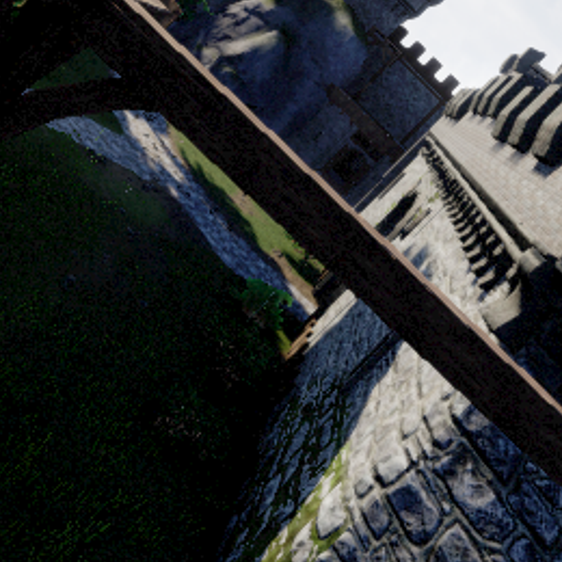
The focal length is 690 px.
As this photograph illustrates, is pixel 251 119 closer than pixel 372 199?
Yes

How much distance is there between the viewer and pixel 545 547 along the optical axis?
9026 millimetres

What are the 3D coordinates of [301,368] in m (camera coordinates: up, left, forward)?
(-2.43, -0.76, 21.51)

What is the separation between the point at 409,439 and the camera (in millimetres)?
10834

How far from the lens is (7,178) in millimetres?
16948

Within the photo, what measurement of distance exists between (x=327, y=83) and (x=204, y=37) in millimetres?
8800

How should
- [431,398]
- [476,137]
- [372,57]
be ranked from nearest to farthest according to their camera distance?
[431,398] → [476,137] → [372,57]

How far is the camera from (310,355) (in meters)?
21.9

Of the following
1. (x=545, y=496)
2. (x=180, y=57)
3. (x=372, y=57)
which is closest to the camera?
(x=180, y=57)

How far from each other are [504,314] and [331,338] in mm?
11402

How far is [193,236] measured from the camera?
25609 millimetres

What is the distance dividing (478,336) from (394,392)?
862 centimetres

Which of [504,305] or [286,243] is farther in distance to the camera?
[286,243]

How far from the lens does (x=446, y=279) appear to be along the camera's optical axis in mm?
15165

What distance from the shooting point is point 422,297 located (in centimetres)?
432

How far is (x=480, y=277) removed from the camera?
13183 mm

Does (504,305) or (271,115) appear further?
(271,115)

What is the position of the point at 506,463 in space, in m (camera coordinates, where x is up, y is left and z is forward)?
(-2.45, -3.09, 9.62)

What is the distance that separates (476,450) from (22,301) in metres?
10.0

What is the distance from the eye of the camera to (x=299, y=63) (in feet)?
155

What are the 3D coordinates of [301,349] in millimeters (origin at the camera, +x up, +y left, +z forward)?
(-1976, -787, 22621)

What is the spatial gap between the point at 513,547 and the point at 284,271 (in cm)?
2154

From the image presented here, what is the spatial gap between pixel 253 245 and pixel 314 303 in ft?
11.5
